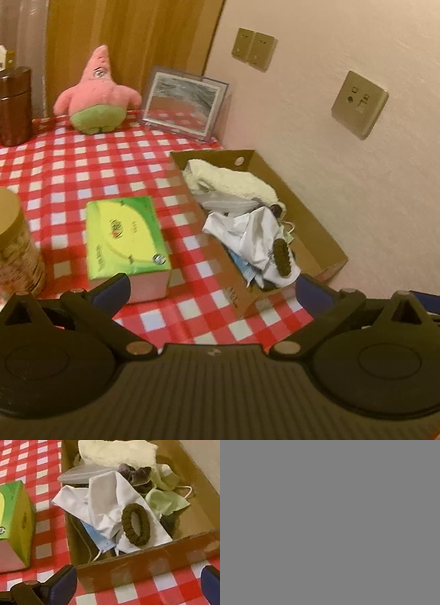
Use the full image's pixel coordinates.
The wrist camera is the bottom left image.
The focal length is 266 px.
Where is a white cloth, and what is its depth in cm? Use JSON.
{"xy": [105, 502], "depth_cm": 36.1}
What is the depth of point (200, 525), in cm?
40.4
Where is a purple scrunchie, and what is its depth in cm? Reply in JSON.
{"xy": [138, 474], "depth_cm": 38.6}
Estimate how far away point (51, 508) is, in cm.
47.0
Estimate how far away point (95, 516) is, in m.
0.351
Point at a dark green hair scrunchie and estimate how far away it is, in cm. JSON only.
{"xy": [136, 525], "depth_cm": 35.4}
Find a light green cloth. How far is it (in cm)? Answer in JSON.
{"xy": [166, 502], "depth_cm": 41.0}
